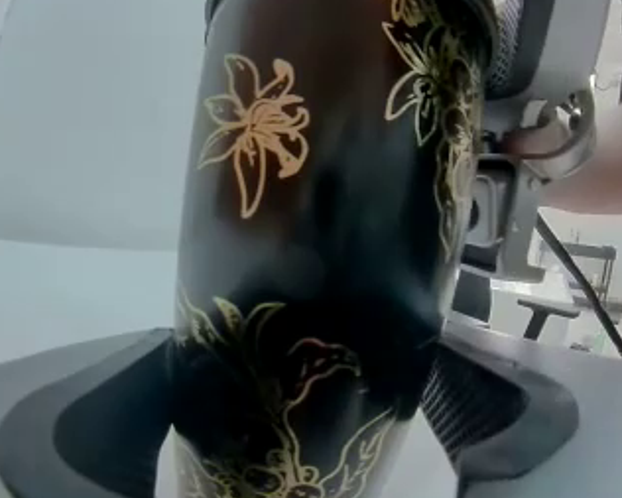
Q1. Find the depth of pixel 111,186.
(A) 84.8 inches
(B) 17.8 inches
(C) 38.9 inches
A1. B

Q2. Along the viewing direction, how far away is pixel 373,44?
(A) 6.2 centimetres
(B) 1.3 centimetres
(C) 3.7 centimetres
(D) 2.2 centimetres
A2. A

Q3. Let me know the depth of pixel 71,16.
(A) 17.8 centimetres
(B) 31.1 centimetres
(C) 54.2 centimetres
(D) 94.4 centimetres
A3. B

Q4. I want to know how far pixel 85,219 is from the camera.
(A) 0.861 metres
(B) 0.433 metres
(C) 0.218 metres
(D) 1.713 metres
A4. B

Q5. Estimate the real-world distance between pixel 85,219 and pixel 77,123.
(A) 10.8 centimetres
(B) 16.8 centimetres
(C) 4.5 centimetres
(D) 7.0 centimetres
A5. B

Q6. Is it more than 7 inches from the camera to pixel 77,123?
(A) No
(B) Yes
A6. B

